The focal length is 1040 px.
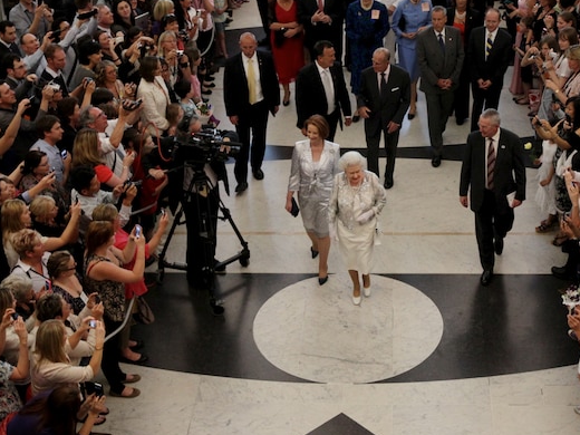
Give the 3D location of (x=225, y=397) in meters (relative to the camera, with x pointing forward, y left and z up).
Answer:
(7.84, 0.48, -1.35)

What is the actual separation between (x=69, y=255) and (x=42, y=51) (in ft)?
11.4

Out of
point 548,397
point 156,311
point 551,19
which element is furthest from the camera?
point 551,19

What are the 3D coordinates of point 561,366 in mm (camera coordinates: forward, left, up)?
(7894, -2082, -1144)

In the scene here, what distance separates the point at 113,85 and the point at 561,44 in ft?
14.1

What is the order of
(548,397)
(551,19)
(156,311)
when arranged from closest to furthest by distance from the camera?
(548,397), (156,311), (551,19)

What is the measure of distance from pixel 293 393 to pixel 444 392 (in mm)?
1128

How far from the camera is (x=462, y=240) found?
972 cm

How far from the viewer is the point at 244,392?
7890 mm

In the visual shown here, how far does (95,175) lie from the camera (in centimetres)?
803

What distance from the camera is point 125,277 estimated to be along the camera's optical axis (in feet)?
24.2

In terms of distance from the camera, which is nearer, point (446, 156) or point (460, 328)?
point (460, 328)

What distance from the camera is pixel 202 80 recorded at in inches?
521

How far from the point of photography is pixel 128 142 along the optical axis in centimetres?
891

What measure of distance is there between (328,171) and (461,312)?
162cm

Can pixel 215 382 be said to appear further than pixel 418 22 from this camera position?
No

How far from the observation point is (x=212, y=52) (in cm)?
1398

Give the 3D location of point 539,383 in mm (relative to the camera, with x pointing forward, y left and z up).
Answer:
(7737, -1871, -1245)

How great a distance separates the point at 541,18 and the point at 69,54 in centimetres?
506

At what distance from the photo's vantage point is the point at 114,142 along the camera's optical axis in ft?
28.7

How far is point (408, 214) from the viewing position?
10221mm

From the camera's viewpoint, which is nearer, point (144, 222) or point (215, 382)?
point (215, 382)

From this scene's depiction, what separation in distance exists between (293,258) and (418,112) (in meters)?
3.67
